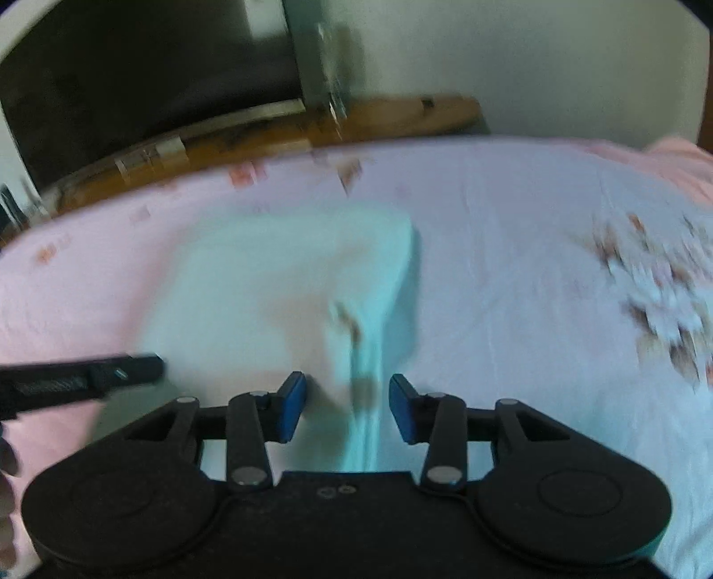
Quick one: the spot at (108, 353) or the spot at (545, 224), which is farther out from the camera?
spot at (545, 224)
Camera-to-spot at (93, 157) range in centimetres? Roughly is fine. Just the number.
81
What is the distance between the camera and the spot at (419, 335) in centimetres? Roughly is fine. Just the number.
22
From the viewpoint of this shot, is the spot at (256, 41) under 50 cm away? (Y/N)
N.
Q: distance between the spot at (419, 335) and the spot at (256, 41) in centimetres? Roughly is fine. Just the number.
84
